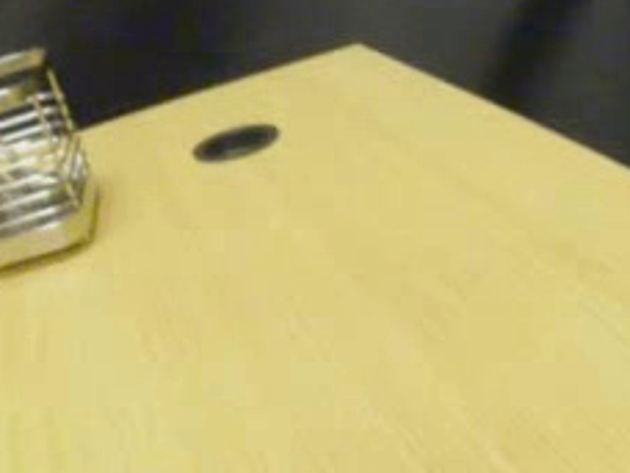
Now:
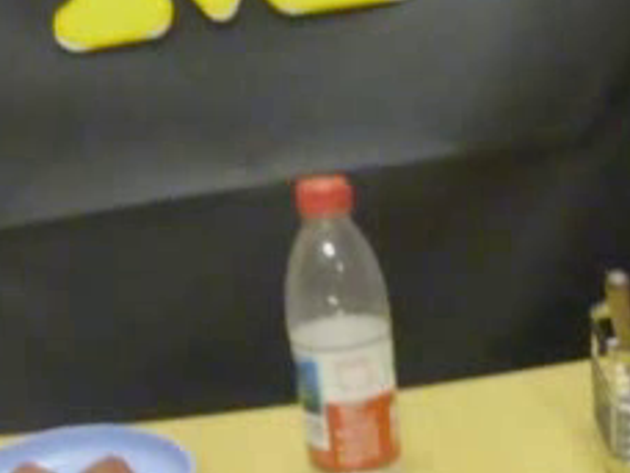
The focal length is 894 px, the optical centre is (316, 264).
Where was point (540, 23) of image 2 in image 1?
out of view
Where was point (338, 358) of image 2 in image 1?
out of view
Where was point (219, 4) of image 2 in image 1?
out of view
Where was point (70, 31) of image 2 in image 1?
out of view
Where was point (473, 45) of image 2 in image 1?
out of view
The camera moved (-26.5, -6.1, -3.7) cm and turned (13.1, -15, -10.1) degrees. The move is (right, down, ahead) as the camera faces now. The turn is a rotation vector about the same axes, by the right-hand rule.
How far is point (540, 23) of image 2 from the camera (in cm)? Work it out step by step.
Same point in image 1: out of view, so can't triangulate
Depth ≈ 82.9 cm
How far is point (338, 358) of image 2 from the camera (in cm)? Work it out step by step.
Same point in image 1: out of view, so can't triangulate
Depth ≈ 52.2 cm
